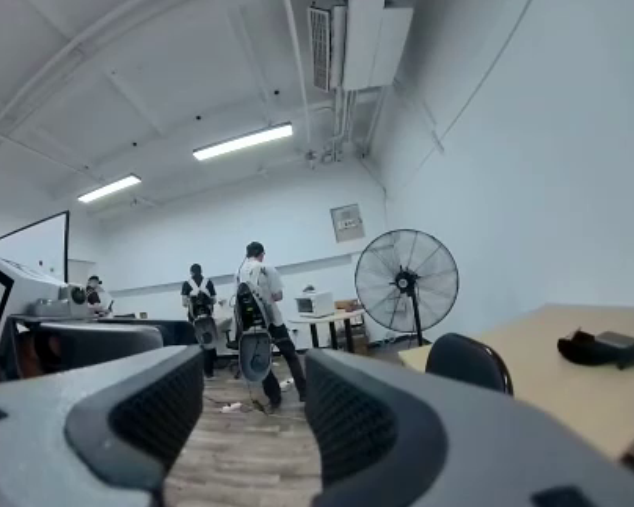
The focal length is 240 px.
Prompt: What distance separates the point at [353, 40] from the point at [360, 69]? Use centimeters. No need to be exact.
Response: 36

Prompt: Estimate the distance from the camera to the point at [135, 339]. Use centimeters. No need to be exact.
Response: 11

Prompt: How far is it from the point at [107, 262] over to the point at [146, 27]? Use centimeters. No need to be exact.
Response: 462

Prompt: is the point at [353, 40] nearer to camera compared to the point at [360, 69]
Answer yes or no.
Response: Yes.

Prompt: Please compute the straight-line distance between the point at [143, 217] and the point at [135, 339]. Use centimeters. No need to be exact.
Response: 514

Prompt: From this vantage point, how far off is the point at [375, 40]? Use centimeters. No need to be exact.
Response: 160

